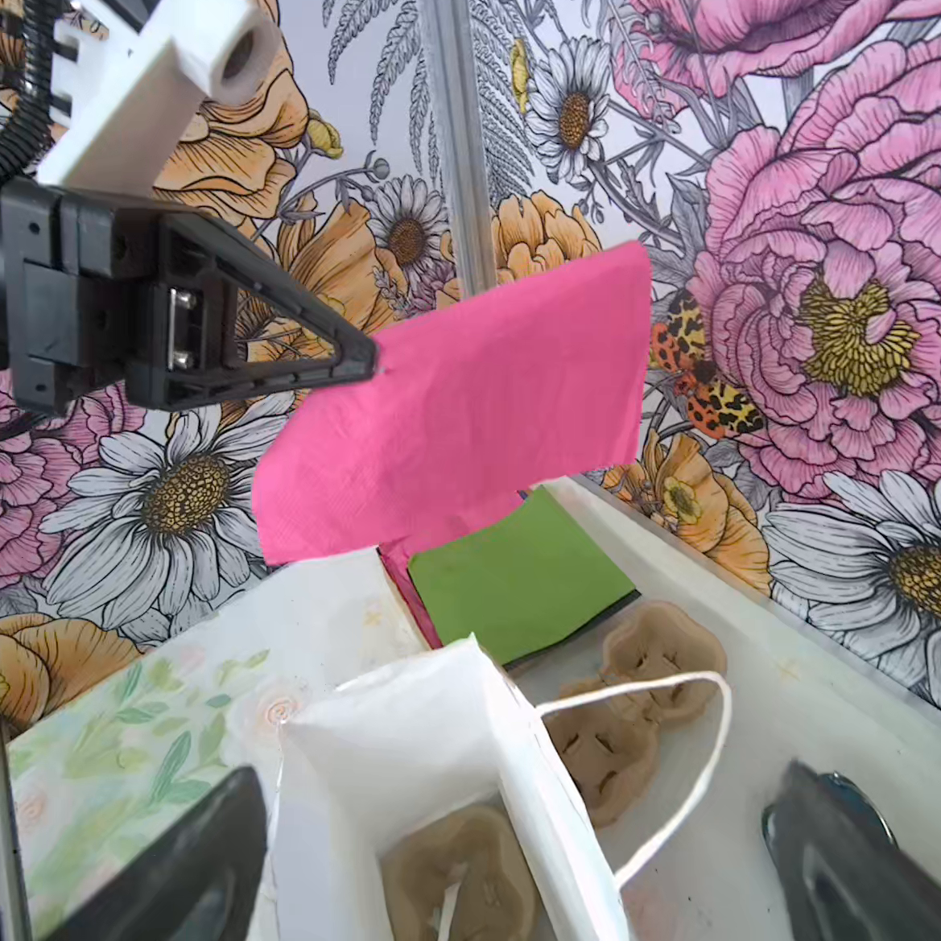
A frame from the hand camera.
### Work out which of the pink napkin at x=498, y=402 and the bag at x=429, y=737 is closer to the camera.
The pink napkin.

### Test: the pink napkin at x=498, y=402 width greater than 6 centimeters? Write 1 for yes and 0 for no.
1

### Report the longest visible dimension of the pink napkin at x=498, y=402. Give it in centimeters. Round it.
Approx. 18 centimeters.

